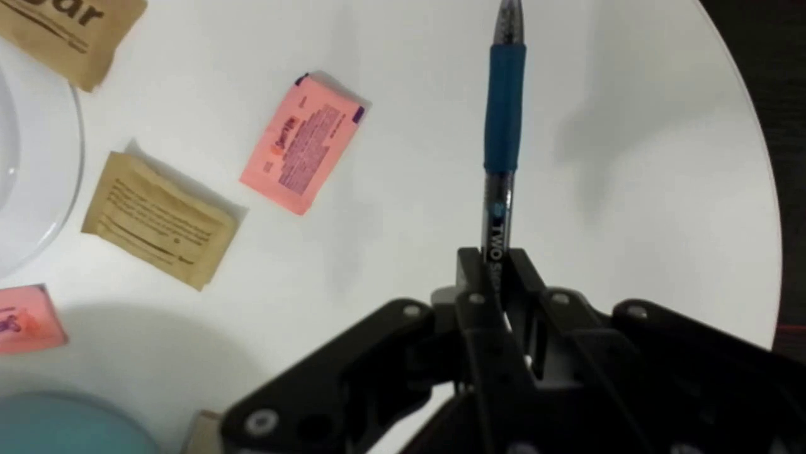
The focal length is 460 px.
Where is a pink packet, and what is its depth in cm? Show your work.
Pixel: (312, 128)
Edges: (269, 199), (333, 91)
Apparent size = √((333 − 269)² + (199 − 91)²) = 126 px
Real size ≈ 5.9 cm
Depth = focal length × real size ÷ apparent size = 460 × 5.9 ÷ 126 = 21.5 cm
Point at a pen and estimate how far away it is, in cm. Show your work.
Pixel: (507, 51)
Edges: (485, 151), (518, 153)
Apparent size = √((518 − 485)² + (153 − 151)²) = 33 px
Real size ≈ 1.1 cm
Depth = focal length × real size ÷ apparent size = 460 × 1.1 ÷ 33 = 15.3 cm
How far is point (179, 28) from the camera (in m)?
0.191
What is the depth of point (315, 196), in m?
0.221
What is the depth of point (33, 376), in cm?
25.6
